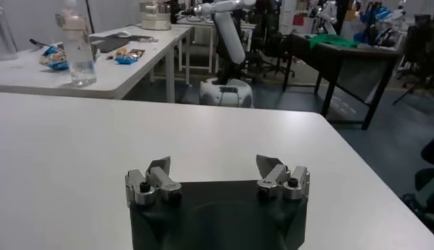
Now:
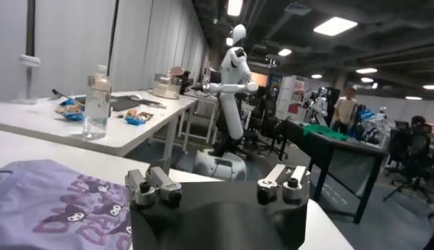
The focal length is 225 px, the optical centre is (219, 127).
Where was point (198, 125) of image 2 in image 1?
[198, 55]
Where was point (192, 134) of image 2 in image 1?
[193, 66]
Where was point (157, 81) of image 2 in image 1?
[144, 12]
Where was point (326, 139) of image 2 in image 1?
[335, 49]
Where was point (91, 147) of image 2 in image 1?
[84, 94]
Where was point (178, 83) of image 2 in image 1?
[167, 10]
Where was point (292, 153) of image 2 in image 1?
[299, 70]
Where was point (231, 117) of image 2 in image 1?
[230, 40]
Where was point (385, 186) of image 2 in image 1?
[396, 90]
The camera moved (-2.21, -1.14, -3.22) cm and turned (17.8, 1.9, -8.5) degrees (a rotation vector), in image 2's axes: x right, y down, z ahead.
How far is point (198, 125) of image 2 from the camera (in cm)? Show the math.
Same point in image 1: (198, 55)
Lens distortion: small
Without the rotation = (198, 55) rotated by (-17.8, -1.9, 8.5) degrees = (197, 124)
Shift in x = 197 − 198 = -1 px, too small to triangulate
Depth by eye ≈ 487.7 cm
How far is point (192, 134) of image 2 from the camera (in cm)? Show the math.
Same point in image 1: (193, 66)
Lens distortion: small
Without the rotation = (193, 66) rotated by (-17.8, -1.9, 8.5) degrees = (190, 133)
Shift in x = 190 − 192 = -2 px, too small to triangulate
Depth by eye ≈ 409.0 cm
